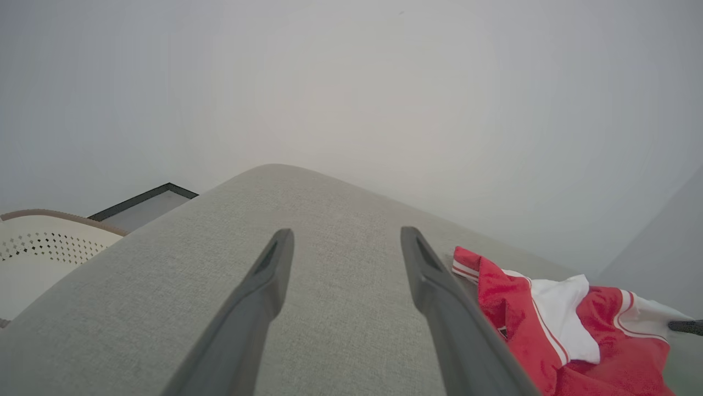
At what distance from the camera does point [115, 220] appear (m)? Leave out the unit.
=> 0.815
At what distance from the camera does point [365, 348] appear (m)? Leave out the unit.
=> 0.253
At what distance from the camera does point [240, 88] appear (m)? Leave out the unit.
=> 0.762
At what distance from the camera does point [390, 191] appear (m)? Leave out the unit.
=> 0.781
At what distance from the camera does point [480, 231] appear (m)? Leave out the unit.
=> 0.765
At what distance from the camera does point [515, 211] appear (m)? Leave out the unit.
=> 0.717
